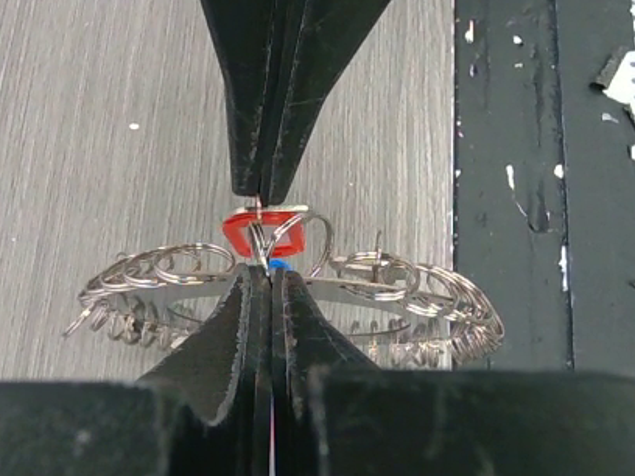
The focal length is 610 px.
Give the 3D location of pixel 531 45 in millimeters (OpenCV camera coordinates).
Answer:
(129, -116, 369)

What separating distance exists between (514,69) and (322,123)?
0.391ft

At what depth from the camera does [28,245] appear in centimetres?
34.2

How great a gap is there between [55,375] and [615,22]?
0.384 m

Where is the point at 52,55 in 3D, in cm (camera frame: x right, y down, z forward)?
(-16.8, -11.6, 37.1)

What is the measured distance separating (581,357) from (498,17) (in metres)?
0.204

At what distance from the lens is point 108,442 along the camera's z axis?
0.032m

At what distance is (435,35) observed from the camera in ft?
1.220

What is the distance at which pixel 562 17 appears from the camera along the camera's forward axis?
372 mm

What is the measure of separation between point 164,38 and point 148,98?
0.043 meters

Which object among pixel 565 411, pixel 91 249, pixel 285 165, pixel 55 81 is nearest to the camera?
pixel 565 411

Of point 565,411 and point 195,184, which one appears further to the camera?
point 195,184

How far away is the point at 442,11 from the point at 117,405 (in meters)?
0.384

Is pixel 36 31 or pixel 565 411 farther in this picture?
pixel 36 31

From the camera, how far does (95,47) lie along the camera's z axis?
14.66 inches

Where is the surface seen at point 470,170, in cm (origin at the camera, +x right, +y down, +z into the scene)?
(8.7, -3.9, 35.1)

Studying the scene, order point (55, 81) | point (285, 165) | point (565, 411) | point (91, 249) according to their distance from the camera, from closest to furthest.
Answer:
point (565, 411) → point (285, 165) → point (91, 249) → point (55, 81)

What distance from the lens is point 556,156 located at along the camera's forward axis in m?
0.352

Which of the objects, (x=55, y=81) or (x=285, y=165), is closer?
(x=285, y=165)

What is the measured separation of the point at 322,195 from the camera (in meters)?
0.348

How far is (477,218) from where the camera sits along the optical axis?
1.128 feet

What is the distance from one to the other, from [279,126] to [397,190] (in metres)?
0.225

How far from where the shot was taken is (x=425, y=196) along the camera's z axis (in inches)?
13.69
